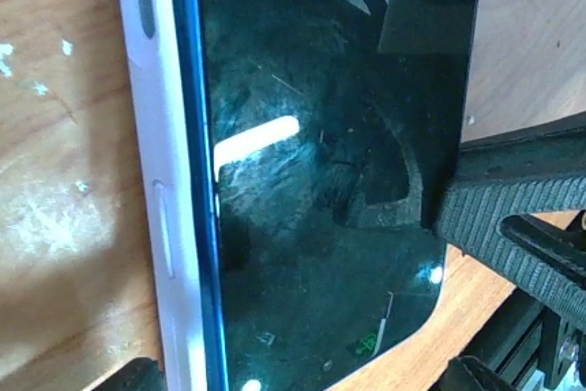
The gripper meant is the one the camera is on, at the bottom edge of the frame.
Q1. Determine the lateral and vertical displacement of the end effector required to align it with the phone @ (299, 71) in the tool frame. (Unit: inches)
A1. 0 inches to the left, 2 inches up

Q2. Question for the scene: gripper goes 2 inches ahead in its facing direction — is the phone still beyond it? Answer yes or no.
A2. no

